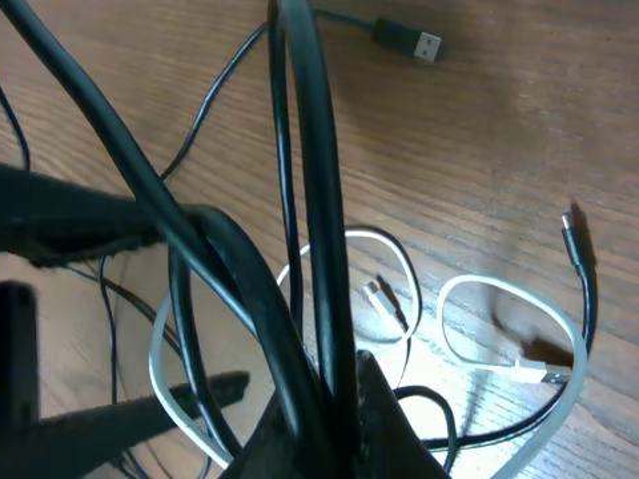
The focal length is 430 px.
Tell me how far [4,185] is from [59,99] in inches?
15.27

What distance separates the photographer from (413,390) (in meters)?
0.263

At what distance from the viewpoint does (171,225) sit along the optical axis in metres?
0.087

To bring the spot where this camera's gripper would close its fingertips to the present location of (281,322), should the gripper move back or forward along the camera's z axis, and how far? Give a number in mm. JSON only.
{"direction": "back", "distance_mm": 20}

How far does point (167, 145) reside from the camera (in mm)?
360

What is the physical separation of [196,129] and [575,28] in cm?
25.8

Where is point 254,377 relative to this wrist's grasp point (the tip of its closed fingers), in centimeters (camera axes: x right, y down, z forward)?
(-5.0, 7.2, 23.9)

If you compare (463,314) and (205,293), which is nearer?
(463,314)

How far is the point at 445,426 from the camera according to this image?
0.838 ft

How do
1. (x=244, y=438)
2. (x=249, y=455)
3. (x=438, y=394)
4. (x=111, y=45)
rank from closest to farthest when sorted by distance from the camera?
(x=249, y=455)
(x=438, y=394)
(x=244, y=438)
(x=111, y=45)

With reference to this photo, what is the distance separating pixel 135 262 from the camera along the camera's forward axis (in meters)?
0.398

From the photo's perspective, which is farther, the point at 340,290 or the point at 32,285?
the point at 32,285

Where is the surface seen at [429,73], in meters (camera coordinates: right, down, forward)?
(0.062, -0.093, 0.241)

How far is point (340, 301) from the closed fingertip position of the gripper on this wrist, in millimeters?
31

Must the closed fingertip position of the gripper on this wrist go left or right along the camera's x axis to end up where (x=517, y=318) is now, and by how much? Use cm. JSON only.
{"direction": "right", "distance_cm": 10.5}

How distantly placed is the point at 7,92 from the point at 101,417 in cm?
52.7

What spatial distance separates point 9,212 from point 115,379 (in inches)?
14.54

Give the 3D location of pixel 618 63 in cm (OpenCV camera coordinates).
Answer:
(13.8, -8.1, 19.5)

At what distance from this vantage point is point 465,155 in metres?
0.235

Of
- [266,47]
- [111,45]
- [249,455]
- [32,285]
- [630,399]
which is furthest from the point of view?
[32,285]

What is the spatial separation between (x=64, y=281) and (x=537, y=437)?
46.2 cm

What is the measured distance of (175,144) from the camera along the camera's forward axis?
13.97 inches

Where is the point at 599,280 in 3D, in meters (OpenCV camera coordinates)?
(0.136, 0.020, 0.207)

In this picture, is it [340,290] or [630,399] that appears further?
[630,399]

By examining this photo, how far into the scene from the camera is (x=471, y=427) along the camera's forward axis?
24.8 centimetres

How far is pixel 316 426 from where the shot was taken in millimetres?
69

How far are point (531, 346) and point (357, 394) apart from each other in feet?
0.613
